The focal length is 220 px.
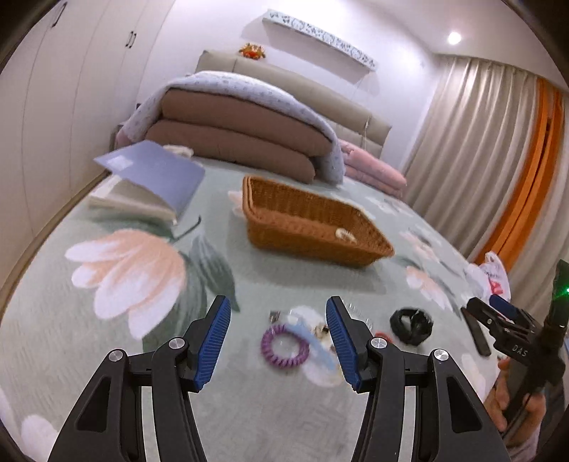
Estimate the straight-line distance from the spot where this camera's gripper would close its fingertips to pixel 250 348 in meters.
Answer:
0.107

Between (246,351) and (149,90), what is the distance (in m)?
2.197

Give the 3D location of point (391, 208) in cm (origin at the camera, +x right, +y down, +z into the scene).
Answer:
(63.9, -20.3, 114.3)

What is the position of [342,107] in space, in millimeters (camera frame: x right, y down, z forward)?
(568, -1239, 1678)

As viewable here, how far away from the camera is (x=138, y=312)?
18.2 centimetres

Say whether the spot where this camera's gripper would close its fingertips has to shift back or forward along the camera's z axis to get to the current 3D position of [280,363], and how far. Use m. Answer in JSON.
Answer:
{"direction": "forward", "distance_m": 0.062}

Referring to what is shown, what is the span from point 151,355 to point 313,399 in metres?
0.172

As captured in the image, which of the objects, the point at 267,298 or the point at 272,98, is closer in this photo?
the point at 267,298

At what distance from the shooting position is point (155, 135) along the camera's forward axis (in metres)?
0.558

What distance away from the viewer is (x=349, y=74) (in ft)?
5.328

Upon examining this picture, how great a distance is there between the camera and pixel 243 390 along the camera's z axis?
0.163 m

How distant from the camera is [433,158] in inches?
70.72

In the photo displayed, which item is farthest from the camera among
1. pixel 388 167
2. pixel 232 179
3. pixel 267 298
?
pixel 388 167

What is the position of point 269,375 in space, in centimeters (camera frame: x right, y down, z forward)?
(-1.0, 12.7, 18.5)

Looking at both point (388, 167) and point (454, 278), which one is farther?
point (388, 167)

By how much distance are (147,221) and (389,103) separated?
259.4 cm

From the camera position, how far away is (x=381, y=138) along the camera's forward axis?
1.922 metres

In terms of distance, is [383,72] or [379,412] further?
[383,72]

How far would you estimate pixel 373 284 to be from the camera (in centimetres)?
38.7

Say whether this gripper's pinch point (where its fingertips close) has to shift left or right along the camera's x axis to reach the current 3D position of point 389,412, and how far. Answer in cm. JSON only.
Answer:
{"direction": "right", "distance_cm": 3.1}

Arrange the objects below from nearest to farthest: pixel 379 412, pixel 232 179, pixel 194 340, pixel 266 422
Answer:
1. pixel 379 412
2. pixel 194 340
3. pixel 266 422
4. pixel 232 179

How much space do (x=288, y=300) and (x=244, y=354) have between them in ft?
0.340

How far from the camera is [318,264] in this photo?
1.224 ft

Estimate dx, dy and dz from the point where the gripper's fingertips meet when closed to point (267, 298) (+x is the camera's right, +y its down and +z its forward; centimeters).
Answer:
(-1.6, 3.5, 14.0)

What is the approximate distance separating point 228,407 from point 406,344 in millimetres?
273

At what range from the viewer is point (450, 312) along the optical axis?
40.3cm

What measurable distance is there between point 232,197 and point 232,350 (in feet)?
1.163
